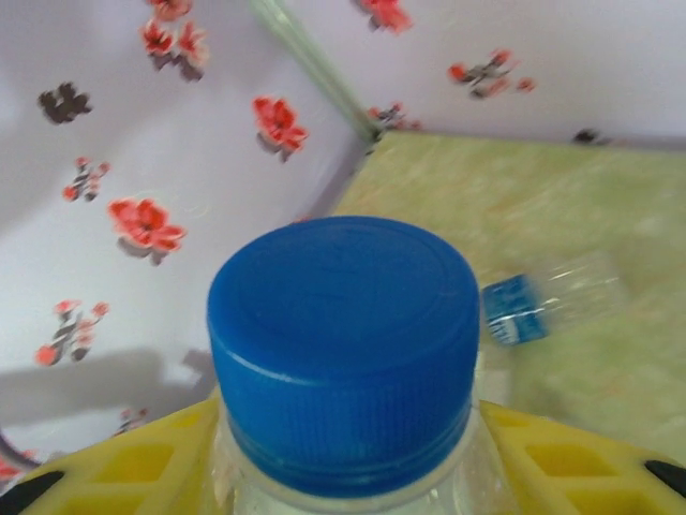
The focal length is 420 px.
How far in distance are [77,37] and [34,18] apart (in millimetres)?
43

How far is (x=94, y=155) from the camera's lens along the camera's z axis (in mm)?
569

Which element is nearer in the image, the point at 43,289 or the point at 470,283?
the point at 470,283

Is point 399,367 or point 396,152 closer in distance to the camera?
point 399,367

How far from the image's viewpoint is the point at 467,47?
19.65 inches

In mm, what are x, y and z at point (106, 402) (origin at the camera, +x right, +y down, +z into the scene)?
(-387, 234, 669)

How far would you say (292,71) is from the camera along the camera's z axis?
700 millimetres

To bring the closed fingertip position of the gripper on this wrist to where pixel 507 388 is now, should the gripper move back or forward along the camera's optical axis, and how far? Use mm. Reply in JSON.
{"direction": "forward", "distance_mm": 324}

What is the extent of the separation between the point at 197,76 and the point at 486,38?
40.8cm

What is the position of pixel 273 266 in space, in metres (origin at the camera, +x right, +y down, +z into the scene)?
(-0.013, 0.001, 0.074)

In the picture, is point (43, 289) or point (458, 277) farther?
point (43, 289)

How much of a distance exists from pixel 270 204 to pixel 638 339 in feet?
1.882

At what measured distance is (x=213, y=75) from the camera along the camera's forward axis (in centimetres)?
63.0

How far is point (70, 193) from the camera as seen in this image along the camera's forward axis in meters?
0.564

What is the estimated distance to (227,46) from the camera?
630 mm

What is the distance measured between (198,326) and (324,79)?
1.579 ft

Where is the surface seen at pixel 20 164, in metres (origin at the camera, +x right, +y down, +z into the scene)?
(-0.413, -0.119, 0.524)

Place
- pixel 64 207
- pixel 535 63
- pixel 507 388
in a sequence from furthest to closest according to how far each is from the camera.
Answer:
1. pixel 64 207
2. pixel 535 63
3. pixel 507 388

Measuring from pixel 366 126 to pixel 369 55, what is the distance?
7.10 inches

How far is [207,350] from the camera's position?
75.2 centimetres

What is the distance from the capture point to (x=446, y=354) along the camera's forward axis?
0.060 meters

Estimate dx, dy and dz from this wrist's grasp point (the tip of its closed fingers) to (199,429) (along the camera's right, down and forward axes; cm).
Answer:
(-2.9, -0.5, -1.6)

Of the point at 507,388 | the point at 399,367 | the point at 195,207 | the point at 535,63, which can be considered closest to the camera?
the point at 399,367

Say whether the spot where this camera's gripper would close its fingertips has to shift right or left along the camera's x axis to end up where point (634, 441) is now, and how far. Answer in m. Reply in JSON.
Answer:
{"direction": "right", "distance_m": 0.234}

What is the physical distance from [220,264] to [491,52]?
1.708 feet

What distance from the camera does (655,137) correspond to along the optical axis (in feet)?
1.484

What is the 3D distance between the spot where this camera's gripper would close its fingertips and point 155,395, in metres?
0.732
